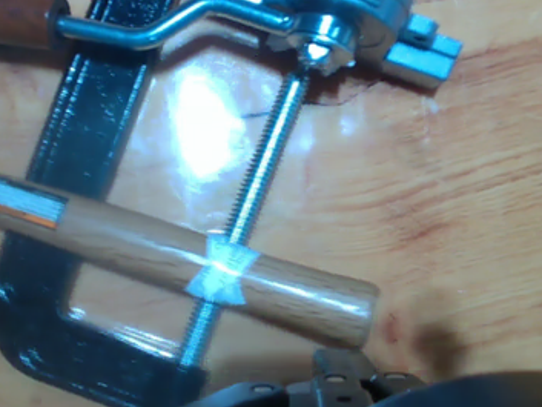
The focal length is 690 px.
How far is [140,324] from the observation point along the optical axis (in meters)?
0.403

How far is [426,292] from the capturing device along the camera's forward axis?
417mm

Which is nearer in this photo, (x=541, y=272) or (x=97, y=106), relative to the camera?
(x=97, y=106)

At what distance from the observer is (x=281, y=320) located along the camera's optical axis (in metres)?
0.369

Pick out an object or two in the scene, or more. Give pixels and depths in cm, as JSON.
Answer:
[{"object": "clamp", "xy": [82, 128], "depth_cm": 39.3}]

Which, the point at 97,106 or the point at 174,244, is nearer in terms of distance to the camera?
the point at 174,244

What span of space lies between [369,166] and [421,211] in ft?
0.133

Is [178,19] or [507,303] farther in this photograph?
[507,303]

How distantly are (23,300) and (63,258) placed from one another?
0.032 metres

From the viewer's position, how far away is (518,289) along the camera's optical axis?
421mm

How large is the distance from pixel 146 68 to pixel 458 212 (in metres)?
0.201

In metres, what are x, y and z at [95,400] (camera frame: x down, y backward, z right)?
(0.111, -0.385, -0.099)

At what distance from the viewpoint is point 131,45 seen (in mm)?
367

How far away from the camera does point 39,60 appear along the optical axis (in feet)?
1.325

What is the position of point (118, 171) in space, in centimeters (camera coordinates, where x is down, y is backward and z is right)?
(-1.9, -40.5, -9.0)

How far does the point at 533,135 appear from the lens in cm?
42.4

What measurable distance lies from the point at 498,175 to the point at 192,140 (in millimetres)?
182

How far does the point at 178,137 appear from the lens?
1.342ft
